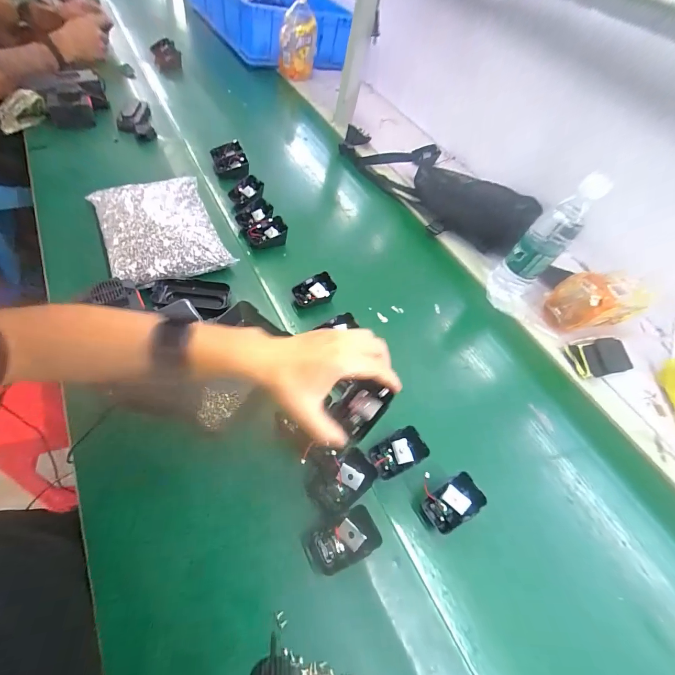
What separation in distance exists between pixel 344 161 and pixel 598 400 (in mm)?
742

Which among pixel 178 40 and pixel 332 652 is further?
pixel 178 40

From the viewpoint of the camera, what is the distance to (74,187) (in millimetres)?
735

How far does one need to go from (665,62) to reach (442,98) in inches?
19.85

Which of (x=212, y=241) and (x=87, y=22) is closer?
(x=212, y=241)

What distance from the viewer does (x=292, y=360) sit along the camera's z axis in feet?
1.000

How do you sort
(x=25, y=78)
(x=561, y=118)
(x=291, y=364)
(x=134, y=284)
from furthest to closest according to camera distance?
(x=561, y=118) > (x=25, y=78) > (x=134, y=284) > (x=291, y=364)

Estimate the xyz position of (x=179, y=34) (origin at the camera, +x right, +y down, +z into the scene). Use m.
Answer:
(-0.692, -1.312, 1.420)

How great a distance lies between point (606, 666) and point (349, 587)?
291 mm

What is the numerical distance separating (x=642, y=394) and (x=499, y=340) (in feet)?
0.761

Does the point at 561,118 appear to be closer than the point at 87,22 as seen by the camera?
No

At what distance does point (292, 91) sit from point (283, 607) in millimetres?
1226

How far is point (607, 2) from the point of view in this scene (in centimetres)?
67.9

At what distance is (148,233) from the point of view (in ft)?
1.608

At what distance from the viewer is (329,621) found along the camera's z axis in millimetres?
334

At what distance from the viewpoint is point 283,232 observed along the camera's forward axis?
1.931ft

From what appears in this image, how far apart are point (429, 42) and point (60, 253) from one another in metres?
1.135

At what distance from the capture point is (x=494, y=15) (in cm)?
84.9

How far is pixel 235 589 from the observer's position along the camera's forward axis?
1.091ft

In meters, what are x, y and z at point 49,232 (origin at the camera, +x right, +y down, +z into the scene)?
(-0.715, -0.260, 0.790)

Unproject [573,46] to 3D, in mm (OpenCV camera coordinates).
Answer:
(545, -677, 814)

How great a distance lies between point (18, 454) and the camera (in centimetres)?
61.5

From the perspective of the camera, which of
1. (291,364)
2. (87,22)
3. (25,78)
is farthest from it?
(87,22)
